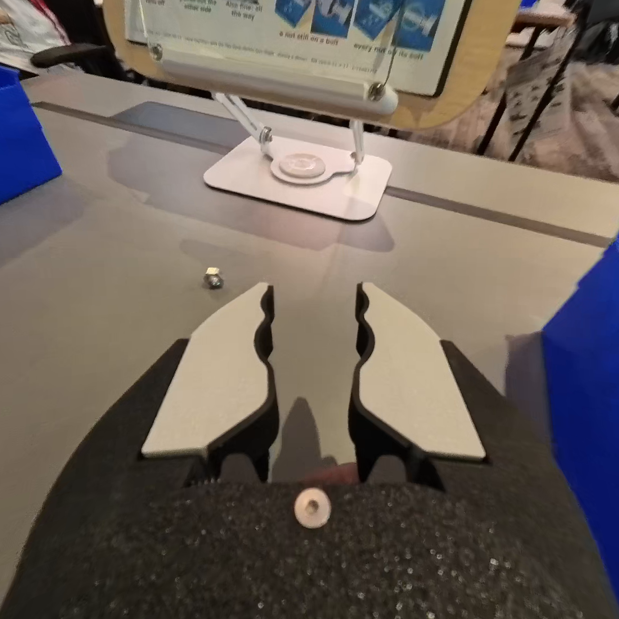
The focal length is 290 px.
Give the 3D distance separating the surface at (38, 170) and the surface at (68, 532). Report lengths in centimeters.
Approximately 45.2cm

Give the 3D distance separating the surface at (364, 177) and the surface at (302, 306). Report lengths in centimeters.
Approximately 23.7cm

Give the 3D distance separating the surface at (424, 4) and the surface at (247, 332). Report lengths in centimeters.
Approximately 26.8cm

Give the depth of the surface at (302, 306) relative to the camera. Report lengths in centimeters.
Approximately 25.3cm

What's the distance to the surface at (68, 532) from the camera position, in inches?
Approximately 2.0in

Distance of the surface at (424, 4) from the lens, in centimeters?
Approximately 20.2cm

